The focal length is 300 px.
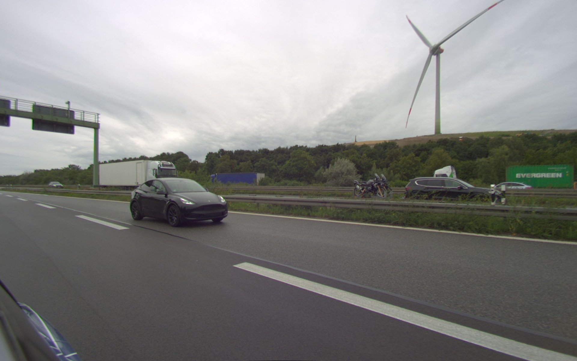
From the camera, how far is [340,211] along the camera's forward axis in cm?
1093

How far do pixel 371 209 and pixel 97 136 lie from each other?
3045 centimetres

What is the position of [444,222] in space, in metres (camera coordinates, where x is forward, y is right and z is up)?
(8.95, 4.79, -1.24)

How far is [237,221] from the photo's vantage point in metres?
11.2

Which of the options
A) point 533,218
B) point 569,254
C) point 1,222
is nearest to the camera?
point 569,254

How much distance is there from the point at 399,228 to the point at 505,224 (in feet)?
8.92

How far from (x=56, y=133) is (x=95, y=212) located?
62.3 feet

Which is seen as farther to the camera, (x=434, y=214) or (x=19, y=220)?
(x=19, y=220)

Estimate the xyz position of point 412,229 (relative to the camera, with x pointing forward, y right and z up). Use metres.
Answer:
(8.99, 3.86, -1.45)

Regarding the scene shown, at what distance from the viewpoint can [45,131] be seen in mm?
28137

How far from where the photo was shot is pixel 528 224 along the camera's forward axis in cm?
784

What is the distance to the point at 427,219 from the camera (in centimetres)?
941

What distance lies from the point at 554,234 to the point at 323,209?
738 centimetres

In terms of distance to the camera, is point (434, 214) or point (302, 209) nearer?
point (434, 214)

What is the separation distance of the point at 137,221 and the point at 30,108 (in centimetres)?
2465

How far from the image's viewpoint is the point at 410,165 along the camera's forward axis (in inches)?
3003

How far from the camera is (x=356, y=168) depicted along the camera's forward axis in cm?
3072

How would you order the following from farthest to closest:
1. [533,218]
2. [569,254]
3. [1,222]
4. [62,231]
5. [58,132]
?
[58,132], [1,222], [62,231], [533,218], [569,254]

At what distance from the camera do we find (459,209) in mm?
8699

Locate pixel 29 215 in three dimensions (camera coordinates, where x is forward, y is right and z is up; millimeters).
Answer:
(14017, -11910, -1621)

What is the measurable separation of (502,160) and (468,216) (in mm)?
78898

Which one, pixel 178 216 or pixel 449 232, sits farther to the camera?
pixel 178 216

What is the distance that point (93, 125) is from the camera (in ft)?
99.7
